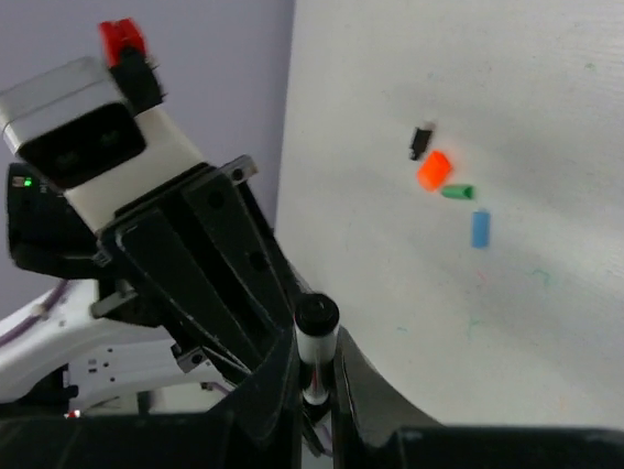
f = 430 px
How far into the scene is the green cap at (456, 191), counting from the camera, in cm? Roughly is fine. 38 centimeters
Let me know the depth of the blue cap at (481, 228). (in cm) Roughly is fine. 37 centimeters
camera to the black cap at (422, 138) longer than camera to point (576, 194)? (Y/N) Y
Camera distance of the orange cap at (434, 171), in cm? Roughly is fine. 40 centimeters
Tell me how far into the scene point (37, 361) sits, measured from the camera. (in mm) 366 millimeters
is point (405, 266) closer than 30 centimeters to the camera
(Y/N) N
